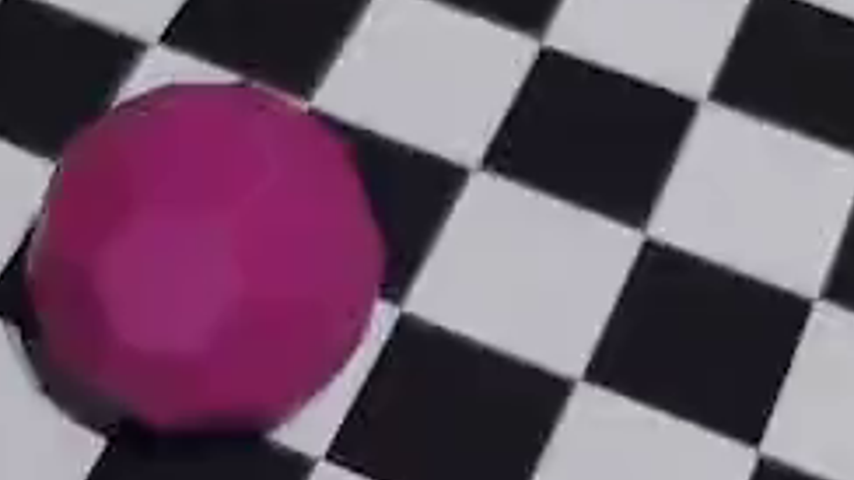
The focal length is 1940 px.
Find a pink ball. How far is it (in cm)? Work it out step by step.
Location: (208, 250)
Endpoints: (33, 257), (379, 257)
Size in the image = 379 - 33 = 346 px
Physical size ≈ 3.3 cm
Depth = focal length * physical size / size in the image = 1940 * 3.3 / 346 = 18.5 cm
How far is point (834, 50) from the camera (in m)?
0.225
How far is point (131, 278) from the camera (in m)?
0.170
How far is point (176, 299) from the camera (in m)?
0.170
